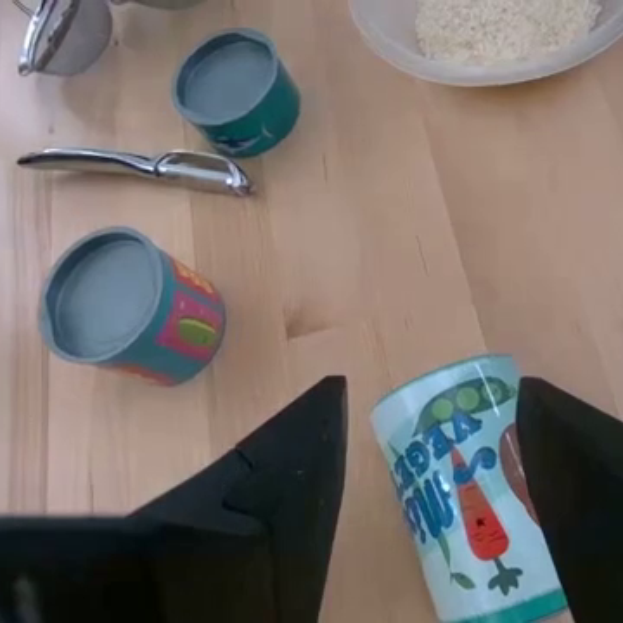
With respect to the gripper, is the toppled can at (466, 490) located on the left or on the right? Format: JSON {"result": "right"}
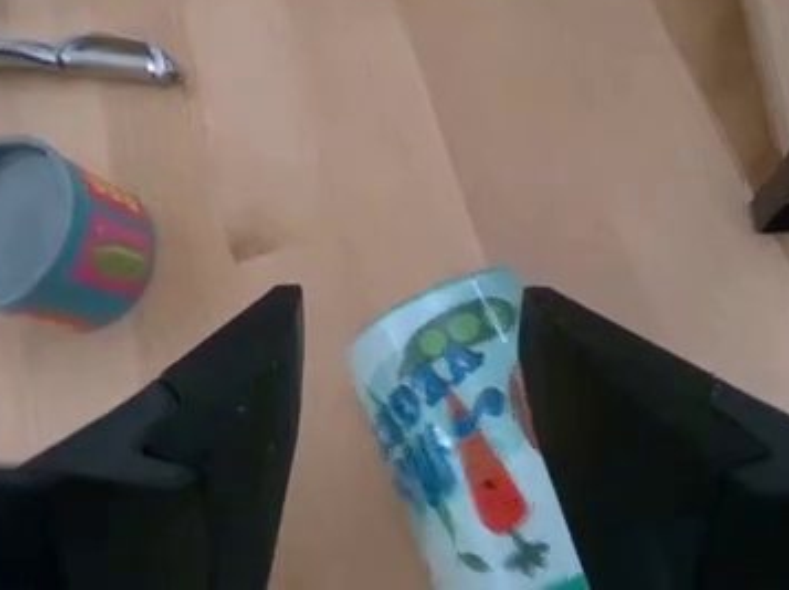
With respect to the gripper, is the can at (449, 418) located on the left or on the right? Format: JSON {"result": "right"}
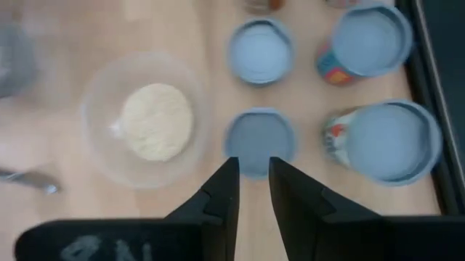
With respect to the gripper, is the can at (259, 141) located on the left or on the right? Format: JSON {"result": "right"}
